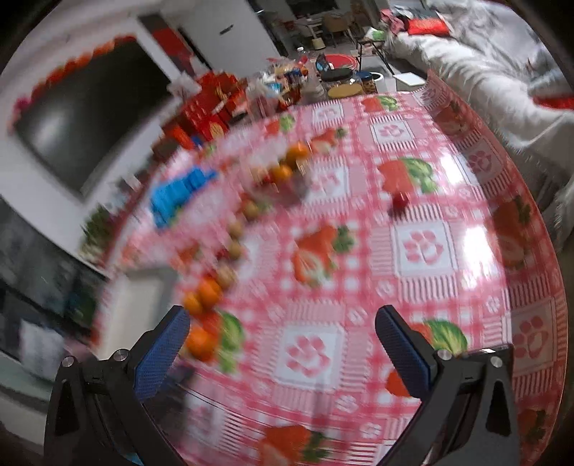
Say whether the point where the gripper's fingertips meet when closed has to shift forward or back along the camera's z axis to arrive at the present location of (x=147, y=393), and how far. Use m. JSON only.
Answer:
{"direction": "back", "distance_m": 0.073}

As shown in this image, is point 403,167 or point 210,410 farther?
point 403,167

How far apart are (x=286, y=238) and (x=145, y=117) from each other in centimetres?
255.5

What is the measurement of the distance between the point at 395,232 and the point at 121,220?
1.916 m

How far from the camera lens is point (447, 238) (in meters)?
0.209

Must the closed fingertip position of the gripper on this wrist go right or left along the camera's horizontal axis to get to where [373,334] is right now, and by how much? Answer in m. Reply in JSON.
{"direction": "right", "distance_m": 0.094}

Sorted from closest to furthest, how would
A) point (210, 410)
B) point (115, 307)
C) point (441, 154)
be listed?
point (210, 410)
point (441, 154)
point (115, 307)

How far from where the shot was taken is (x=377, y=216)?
0.269 meters

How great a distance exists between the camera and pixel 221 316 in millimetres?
293

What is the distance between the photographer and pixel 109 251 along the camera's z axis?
132.3 cm

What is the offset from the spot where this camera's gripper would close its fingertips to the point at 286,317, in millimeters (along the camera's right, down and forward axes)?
(6, 49, 124)

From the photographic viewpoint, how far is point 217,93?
208.0cm

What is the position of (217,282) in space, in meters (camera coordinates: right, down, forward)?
(-0.093, 0.055, 0.308)

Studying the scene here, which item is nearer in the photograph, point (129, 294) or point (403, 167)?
point (403, 167)

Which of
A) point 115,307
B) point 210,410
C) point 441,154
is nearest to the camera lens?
point 210,410

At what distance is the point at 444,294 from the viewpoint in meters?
0.183

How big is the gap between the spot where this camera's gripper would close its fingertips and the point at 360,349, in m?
0.127

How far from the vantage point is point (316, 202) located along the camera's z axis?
327 millimetres

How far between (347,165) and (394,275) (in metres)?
0.204

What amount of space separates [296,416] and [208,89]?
9.079 ft

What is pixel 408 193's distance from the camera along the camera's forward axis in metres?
0.264

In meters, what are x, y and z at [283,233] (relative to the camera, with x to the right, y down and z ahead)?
(0.004, -0.017, 0.323)

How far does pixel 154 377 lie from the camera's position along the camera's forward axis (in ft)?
0.213

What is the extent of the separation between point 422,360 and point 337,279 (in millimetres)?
191

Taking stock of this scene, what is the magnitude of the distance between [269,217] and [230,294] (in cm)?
13.7

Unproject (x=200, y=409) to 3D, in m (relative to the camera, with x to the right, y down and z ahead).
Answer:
(-0.111, 0.225, 0.226)

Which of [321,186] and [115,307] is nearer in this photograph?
[321,186]
